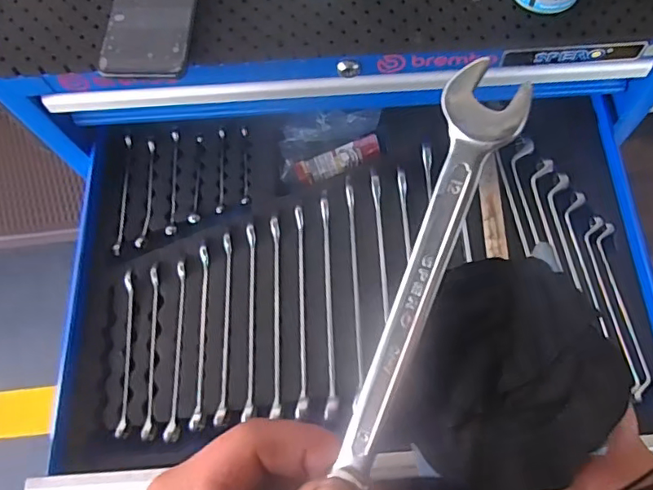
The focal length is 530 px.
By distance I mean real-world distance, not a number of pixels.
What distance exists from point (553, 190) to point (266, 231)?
0.32 m

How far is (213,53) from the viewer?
0.47 meters

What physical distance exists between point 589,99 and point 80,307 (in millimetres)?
605

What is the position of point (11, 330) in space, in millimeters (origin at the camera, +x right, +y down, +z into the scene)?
(-819, 220, 1467)

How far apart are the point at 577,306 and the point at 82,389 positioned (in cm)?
46.3

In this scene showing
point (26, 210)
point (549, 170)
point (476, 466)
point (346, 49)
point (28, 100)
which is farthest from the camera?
point (26, 210)

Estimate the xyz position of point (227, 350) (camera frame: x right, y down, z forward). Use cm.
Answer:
(-9.8, 10.5, 54.7)

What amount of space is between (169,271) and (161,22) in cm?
24.5

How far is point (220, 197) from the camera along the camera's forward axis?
60.5 centimetres

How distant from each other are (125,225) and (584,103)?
54.1 cm

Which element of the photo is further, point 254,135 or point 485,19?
point 254,135

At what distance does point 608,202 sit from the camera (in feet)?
1.85

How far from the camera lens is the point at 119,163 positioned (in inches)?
24.40

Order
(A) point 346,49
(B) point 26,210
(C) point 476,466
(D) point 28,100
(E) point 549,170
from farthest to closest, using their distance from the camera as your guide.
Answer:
(B) point 26,210
(E) point 549,170
(D) point 28,100
(A) point 346,49
(C) point 476,466

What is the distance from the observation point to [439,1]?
0.47 m

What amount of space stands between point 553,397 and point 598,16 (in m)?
0.35

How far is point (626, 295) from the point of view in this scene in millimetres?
528

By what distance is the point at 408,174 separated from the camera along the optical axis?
577mm

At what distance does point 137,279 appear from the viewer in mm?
572

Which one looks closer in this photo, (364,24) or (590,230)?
(364,24)

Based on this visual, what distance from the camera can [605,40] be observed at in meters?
0.46

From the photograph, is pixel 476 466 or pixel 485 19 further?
pixel 485 19

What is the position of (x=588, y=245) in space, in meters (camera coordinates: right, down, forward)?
(0.281, 0.000, 0.554)
